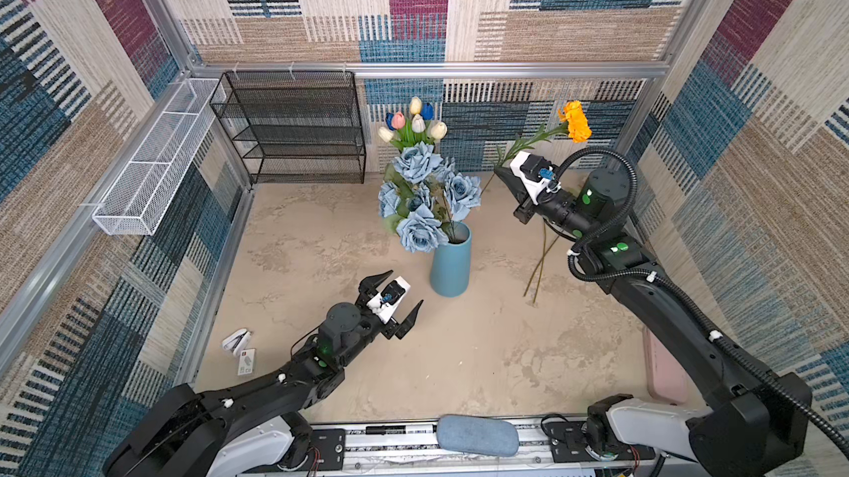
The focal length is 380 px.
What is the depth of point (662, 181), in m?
1.030
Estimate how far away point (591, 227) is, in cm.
59.2
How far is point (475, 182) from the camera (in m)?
0.740
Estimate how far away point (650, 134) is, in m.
1.075
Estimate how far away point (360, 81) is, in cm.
102.2
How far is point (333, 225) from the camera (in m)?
1.105
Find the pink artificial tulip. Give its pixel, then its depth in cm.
(398, 121), 93.2 cm
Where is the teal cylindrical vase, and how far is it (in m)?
(451, 262), 0.837 m
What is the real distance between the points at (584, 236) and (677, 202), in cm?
55.4
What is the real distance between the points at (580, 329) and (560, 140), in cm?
60.0
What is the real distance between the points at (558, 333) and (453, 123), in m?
0.650
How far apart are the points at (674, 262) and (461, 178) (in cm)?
68.7
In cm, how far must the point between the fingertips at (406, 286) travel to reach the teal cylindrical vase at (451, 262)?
11.3
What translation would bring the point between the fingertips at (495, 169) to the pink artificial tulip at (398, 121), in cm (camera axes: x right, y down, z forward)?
-19.0, -14.3, 23.3
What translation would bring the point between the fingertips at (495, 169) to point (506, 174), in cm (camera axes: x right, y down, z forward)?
1.4, 1.3, -3.0
